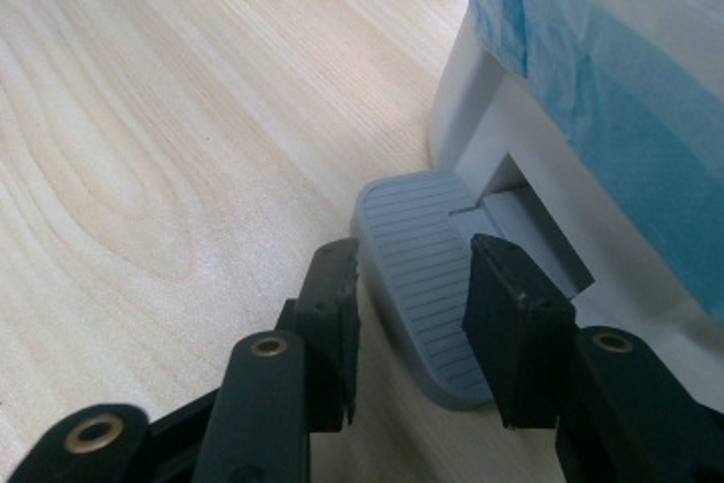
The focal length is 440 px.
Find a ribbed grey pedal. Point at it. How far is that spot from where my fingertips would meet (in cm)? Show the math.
Where the fingertips would meet: at (407, 266), depth ≈ 11.2 cm
Ribbed grey pedal: at (413, 248), depth ≈ 11.3 cm
Forward = object depth - fingertip depth = 11.3 - 11.2 = 0.1 cm
Right of the fingertips ≈ 0.2 cm
Down from the fingertips ≈ -0.5 cm
Total distance = √(forward² + right² + down²) = √(0.1² + 0.2² + (-0.5)²) = 0.5 cm
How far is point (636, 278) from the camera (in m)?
0.092
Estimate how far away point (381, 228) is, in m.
0.121
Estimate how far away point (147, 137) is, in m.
0.133
